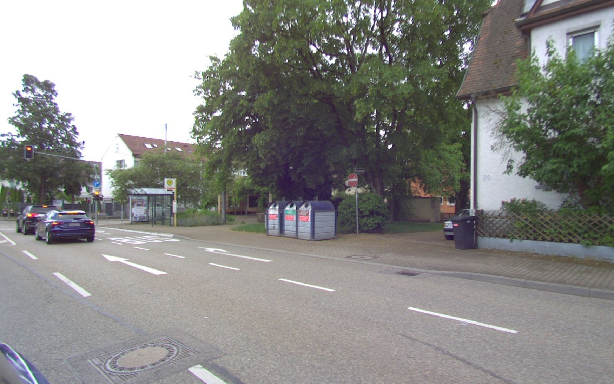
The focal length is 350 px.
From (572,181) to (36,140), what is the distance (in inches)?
2003

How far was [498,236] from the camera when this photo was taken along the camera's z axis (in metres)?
10.6

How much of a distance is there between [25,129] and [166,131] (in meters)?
21.3

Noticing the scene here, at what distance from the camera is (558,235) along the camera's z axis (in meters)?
9.03

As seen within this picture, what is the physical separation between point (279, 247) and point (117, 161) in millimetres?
53396

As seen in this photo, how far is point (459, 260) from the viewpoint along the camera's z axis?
9.46m

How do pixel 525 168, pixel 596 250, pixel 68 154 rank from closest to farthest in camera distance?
pixel 596 250
pixel 525 168
pixel 68 154

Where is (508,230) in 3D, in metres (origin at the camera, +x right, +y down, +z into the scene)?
(6.55, 1.21, 11.37)

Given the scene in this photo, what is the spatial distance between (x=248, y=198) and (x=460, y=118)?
31.0 meters

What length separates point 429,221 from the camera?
35.8 m

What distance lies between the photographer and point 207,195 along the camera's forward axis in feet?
112

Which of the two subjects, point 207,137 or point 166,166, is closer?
point 207,137

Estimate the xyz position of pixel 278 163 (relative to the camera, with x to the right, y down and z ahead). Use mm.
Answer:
(-1722, -1694, 21179)

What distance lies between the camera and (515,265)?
27.7ft

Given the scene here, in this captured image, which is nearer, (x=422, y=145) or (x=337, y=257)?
(x=337, y=257)

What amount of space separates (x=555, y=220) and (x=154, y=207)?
26.3m

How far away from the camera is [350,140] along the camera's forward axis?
20.5 m

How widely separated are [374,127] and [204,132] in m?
10.5

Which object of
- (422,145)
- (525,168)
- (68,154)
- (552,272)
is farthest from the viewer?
(68,154)

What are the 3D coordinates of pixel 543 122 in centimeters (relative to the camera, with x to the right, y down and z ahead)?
(591, -168, 878)

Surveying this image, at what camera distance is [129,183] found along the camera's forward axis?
92.4 ft

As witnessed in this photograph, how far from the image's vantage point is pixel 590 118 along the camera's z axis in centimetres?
852
